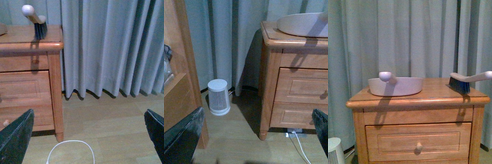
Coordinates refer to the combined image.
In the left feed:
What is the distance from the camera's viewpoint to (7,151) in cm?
6.8

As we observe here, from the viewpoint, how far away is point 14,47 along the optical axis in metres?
0.400

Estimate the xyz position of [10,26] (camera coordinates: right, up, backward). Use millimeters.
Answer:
(-358, 279, -669)

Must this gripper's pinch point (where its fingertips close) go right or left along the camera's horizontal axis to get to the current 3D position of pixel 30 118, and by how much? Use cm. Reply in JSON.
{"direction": "left", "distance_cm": 4.0}

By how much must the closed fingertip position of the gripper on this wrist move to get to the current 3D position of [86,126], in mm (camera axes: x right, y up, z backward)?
(21, -237, -699)

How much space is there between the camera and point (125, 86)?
3.185 ft

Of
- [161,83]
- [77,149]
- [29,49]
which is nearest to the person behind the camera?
[29,49]

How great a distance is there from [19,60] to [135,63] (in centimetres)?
73.4

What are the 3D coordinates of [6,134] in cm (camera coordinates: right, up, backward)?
(-4.0, -2.8, -7.1)

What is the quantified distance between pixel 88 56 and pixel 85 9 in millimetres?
266

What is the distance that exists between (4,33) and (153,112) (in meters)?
0.592

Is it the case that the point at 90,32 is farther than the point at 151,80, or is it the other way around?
the point at 151,80

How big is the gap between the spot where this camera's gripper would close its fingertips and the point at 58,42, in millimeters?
360

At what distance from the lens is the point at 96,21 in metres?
0.760

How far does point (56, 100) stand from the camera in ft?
1.733

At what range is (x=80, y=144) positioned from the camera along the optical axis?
26.80 inches

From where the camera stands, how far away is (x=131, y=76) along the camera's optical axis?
3.010ft

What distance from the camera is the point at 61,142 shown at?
0.688 metres

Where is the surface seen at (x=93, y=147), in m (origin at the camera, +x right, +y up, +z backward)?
(0.058, -0.330, -0.685)

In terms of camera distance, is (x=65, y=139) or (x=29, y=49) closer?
(x=29, y=49)

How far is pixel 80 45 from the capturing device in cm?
78.4

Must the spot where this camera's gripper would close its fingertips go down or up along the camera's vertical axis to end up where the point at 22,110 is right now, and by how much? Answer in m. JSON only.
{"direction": "down", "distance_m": 0.087}

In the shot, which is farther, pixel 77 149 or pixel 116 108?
pixel 116 108

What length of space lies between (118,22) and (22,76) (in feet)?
1.970

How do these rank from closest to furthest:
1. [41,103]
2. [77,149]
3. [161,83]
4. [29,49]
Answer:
[29,49], [41,103], [77,149], [161,83]

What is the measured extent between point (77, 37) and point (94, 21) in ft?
0.420

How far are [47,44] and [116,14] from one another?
1.680 feet
